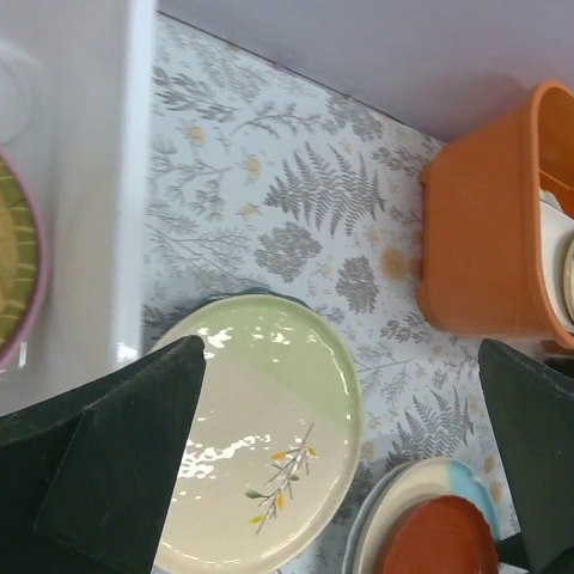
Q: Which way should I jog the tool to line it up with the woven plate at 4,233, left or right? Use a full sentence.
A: To reach the woven plate at 4,233, the hand has to go left.
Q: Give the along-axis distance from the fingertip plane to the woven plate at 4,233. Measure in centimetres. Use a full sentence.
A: The approach depth from the fingertips to the woven plate at 4,233 is about 10.8 cm.
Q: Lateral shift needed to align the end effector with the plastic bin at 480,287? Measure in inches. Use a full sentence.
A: The horizontal offset in the image from the tool tip to the plastic bin at 480,287 is 5.3 in right.
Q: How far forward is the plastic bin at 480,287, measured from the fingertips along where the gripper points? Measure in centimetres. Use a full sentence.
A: Measured along the approach axis, the fingertips are short of the plastic bin at 480,287 by 22.0 cm.
